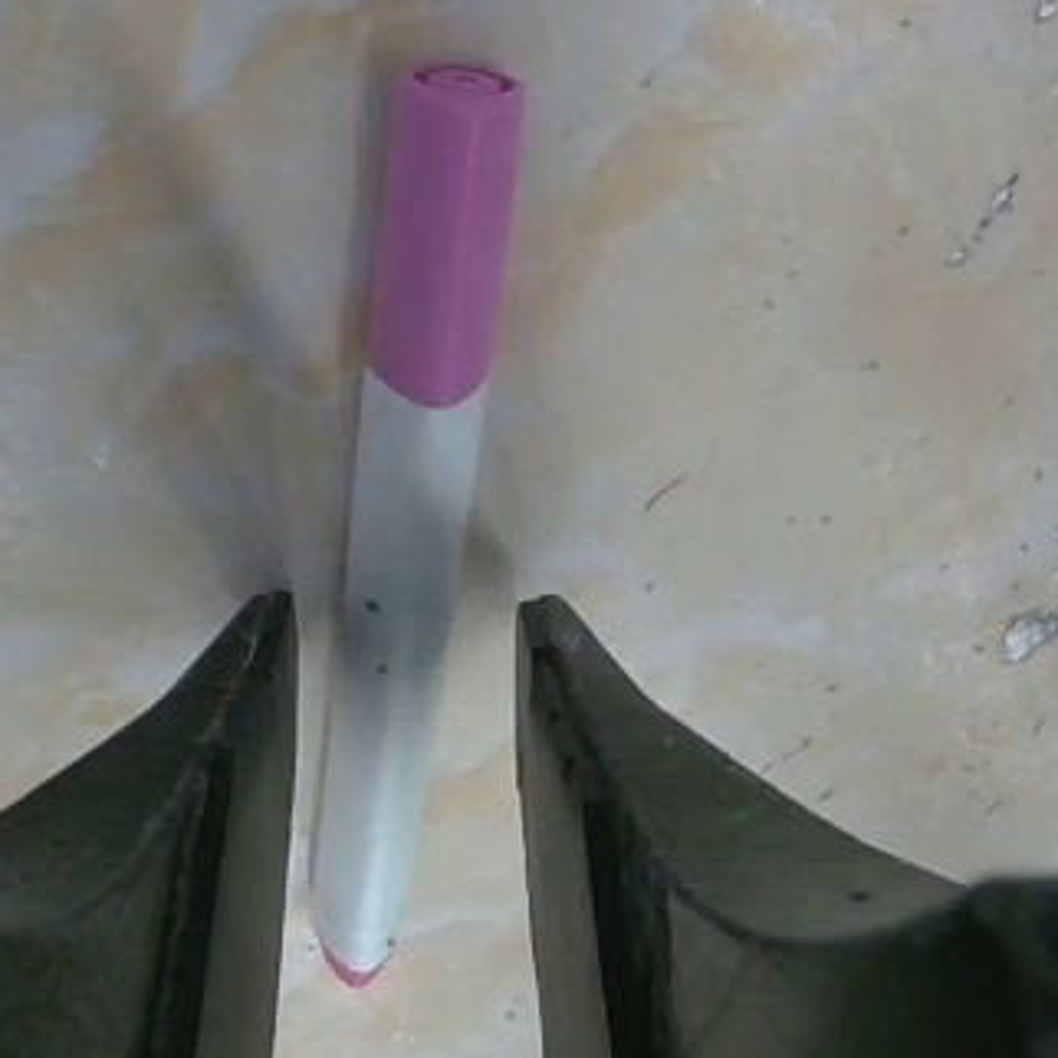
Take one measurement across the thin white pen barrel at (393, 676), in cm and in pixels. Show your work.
Actual span ≈ 1.3 cm
Edge pixels: (332, 670), (440, 682)
Span in pixels = √((440 - 332)² + (682 - 670)²) = 109 px
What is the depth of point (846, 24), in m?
0.122
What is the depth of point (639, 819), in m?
0.084
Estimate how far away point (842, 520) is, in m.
0.156
